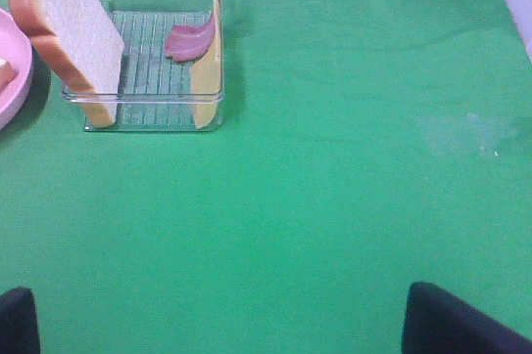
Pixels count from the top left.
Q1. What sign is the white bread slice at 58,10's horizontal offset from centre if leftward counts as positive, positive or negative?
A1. positive

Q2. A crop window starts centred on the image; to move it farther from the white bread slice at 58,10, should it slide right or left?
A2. right

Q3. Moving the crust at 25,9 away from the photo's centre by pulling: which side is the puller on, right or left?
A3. left

